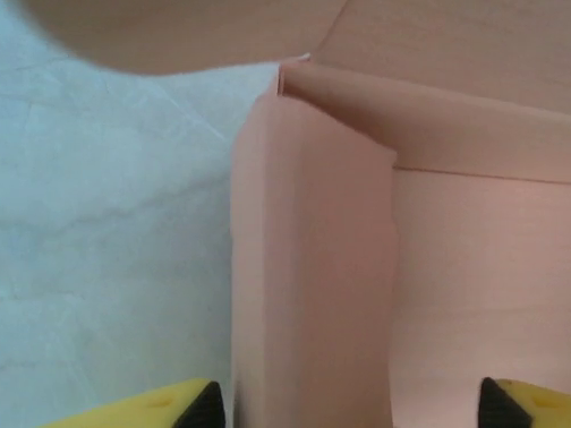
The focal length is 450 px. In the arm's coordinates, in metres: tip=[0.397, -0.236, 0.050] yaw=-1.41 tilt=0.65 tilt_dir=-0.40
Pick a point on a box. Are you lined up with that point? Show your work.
Box: at (474, 196)
Spot straight below the gripper: (309, 372)
Gap right in the picture ≈ 0.051 m
Gap up in the picture ≈ 0.051 m
Picture right, in the arm's axes = (cos(yaw), sin(yaw)) = (cos(-1.41), sin(-1.41)) = (0.160, -0.987)
Picture up, in the arm's axes = (-sin(yaw), cos(yaw)) = (0.987, 0.160)
Move = gap right * picture right + gap up * picture up = 0.051 * (0.160, -0.987) + 0.051 * (0.987, 0.160) = (0.058, -0.042) m
New position = tip + move = (0.397, -0.236) + (0.058, -0.042) = (0.455, -0.278) m
Distance to move = sqrt(0.058^2 + (-0.042)^2) = 0.072 m
Lined up (within 0.02 m)? 0.072 >= 0.02, so no
